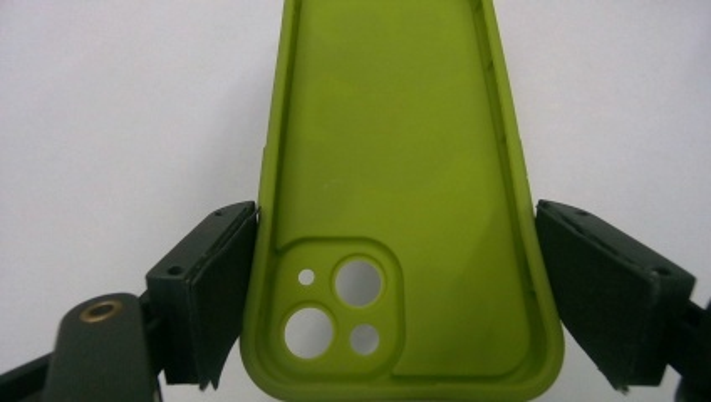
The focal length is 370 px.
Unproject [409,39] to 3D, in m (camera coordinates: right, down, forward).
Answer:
(0.019, -0.056, 0.125)

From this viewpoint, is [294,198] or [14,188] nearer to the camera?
[294,198]

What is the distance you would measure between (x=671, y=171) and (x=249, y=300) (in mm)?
200

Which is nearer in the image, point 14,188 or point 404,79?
point 404,79

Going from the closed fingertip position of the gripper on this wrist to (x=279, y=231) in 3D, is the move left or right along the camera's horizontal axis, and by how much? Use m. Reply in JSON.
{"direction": "left", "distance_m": 0.029}

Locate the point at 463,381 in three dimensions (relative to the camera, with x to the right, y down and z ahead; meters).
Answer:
(0.023, 0.039, 0.079)

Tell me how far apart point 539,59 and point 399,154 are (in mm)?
153

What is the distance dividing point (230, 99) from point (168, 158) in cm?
4.9

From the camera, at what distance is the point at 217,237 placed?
75 mm

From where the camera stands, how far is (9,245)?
0.194 m

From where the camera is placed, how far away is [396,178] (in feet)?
0.323

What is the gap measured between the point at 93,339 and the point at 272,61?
20.1 cm

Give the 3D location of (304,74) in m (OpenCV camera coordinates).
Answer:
(-0.016, -0.040, 0.116)

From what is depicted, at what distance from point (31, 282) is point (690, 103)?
13.73 inches

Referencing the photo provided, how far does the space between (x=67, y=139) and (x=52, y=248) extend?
0.226 ft

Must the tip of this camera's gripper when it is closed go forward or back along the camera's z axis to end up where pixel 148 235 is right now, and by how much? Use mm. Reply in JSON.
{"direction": "forward", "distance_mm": 74}

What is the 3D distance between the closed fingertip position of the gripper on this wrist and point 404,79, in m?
0.046

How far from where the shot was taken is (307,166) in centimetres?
10.0

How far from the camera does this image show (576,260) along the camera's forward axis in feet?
0.244

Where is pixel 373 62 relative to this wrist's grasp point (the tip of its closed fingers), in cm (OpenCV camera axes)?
(-0.4, -5.3, 0.5)

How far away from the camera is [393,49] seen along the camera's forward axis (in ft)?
0.401

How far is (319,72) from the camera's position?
0.381ft

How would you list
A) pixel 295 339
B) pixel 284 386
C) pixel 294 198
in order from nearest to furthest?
pixel 284 386 < pixel 294 198 < pixel 295 339

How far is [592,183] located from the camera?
175 mm

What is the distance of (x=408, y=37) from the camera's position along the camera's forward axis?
4.93 inches

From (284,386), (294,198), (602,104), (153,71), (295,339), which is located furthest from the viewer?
(153,71)

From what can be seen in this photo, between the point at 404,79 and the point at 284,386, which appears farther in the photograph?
the point at 404,79
